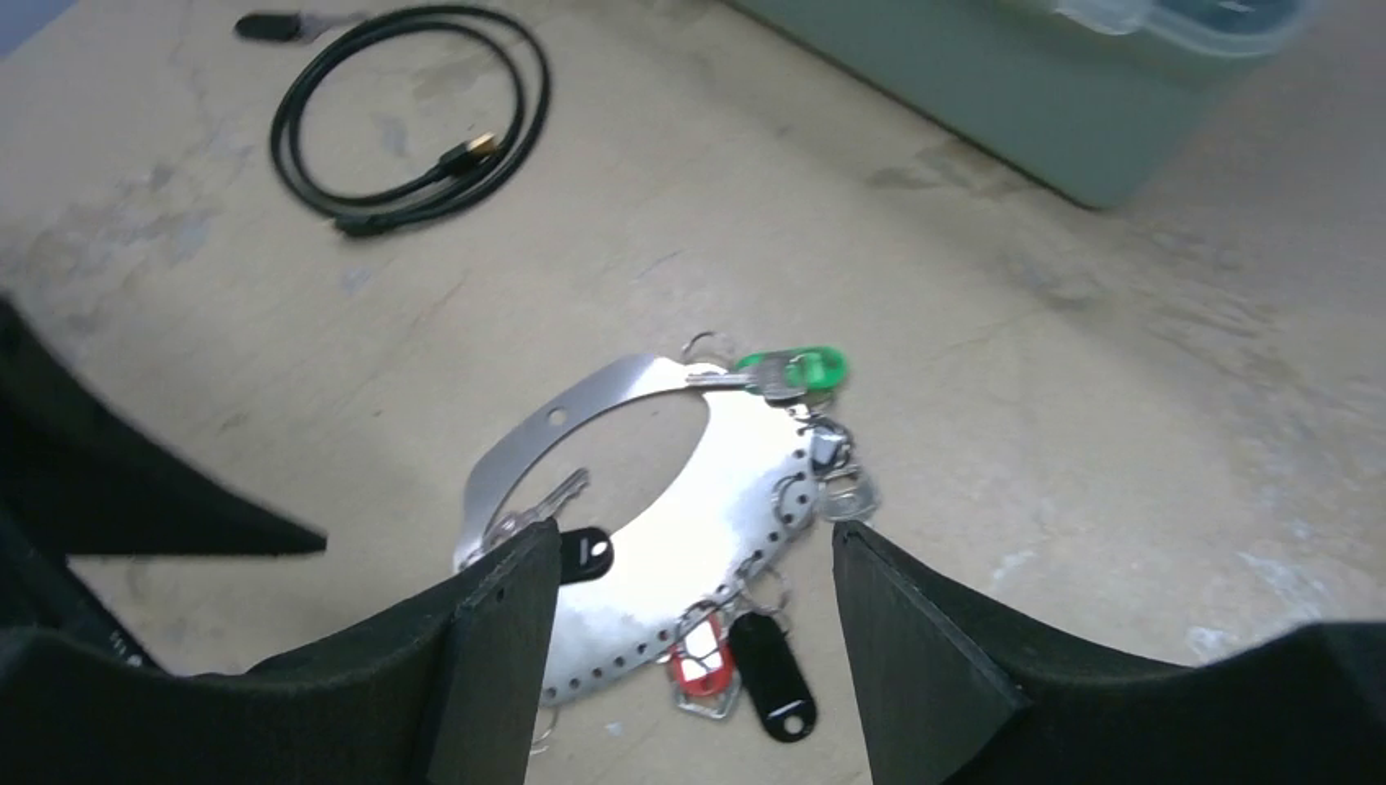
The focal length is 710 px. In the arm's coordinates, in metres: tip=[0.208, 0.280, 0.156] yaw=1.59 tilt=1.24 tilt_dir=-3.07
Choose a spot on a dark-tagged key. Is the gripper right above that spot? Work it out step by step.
Dark-tagged key: at (772, 679)
Going straight down, the gripper lands at: (745, 615)
Error right in the image ≈ 0.010 m
Error up in the image ≈ -0.023 m
Image right, in the arm's axes = (cos(yaw), sin(yaw)) = (cos(1.59), sin(1.59)) = (-0.019, 1.000)
Image up, in the arm's axes = (-sin(yaw), cos(yaw)) = (-1.000, -0.019)
Move = error right × image right + error up × image up = 0.010 × (-0.019, 1.000) + (-0.023) × (-1.000, -0.019) = (0.023, 0.010) m
Target = tip + move = (0.208, 0.280) + (0.023, 0.010) = (0.231, 0.290) m
Distance to move = √(0.023² + 0.010²) = 0.025 m
Lined up (within 0.02 m)? 0.025 ≥ 0.02, so no
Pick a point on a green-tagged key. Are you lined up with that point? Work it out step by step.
Green-tagged key: at (816, 372)
Going straight down, the gripper lands at: (745, 615)
Error right in the image ≈ 0.033 m
Error up in the image ≈ 0.101 m
Image right, in the arm's axes = (cos(yaw), sin(yaw)) = (cos(1.59), sin(1.59)) = (-0.019, 1.000)
Image up, in the arm's axes = (-sin(yaw), cos(yaw)) = (-1.000, -0.019)
Move = error right × image right + error up × image up = 0.033 × (-0.019, 1.000) + 0.101 × (-1.000, -0.019) = (-0.102, 0.031) m
Target = tip + move = (0.208, 0.280) + (-0.102, 0.031) = (0.106, 0.311) m
Distance to move = √((-0.102)² + 0.031²) = 0.107 m
Lined up (within 0.02 m)? 0.107 ≥ 0.02, so no
